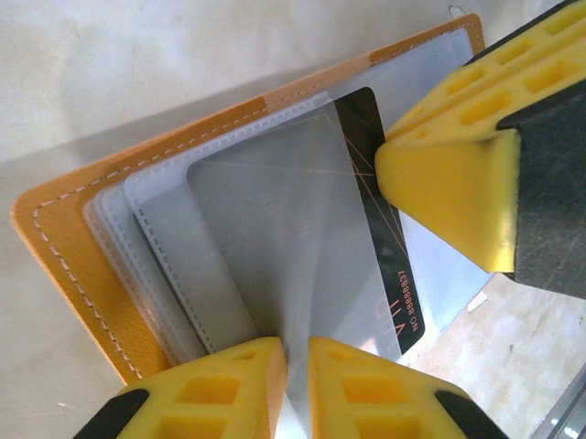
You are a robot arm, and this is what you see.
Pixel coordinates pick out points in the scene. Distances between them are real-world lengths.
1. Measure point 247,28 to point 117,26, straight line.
32 mm.
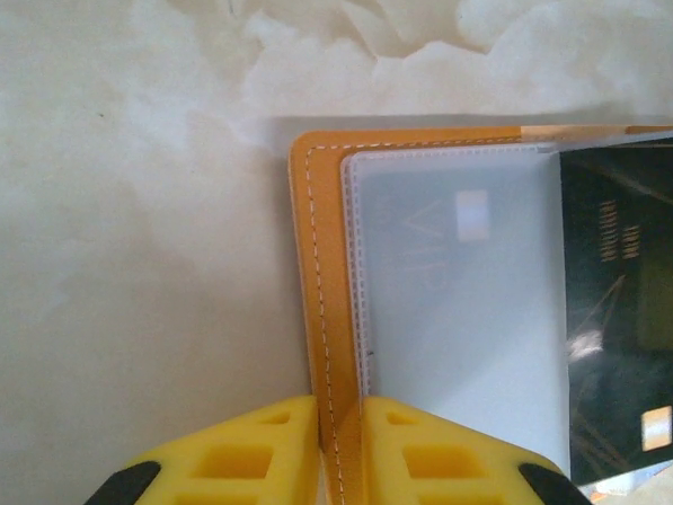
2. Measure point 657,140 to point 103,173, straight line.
123 mm.
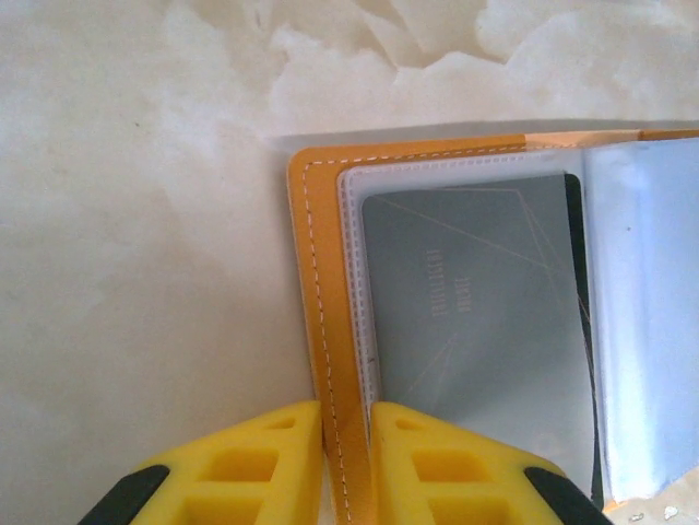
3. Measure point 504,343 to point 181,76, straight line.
94 mm.
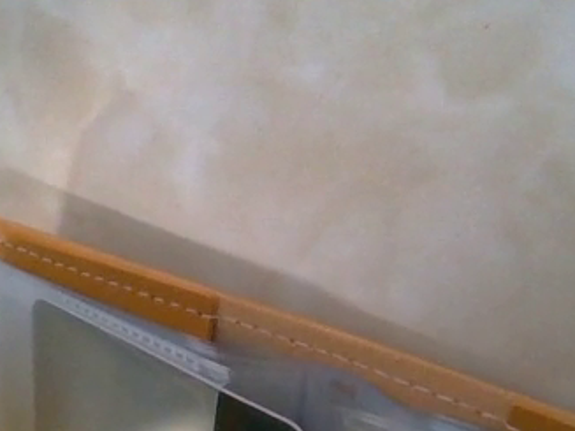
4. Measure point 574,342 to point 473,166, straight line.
24 mm.
